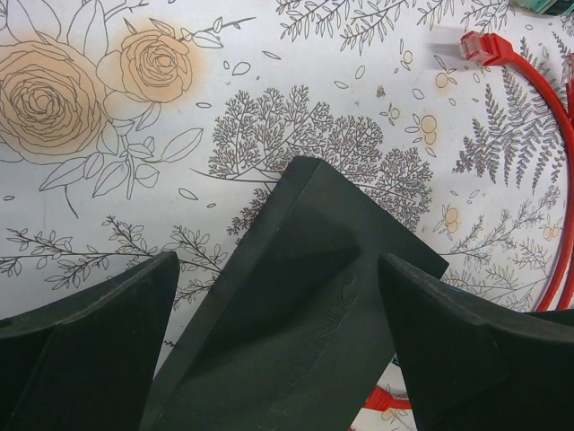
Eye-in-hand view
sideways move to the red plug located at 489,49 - right by 10 cm
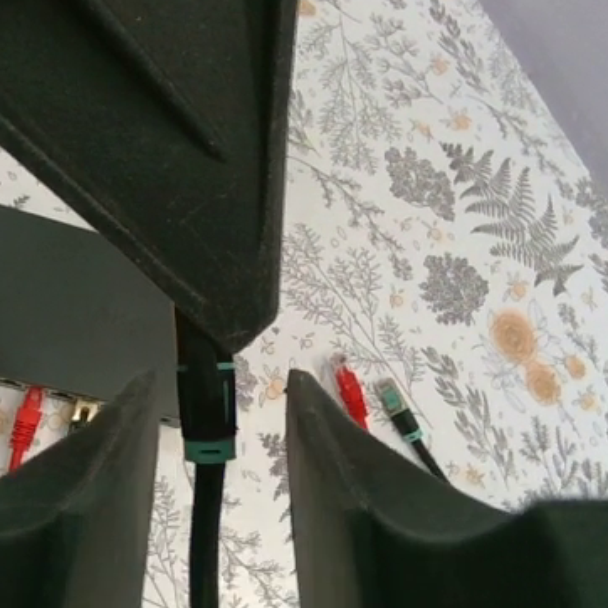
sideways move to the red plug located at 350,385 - right by 8 cm
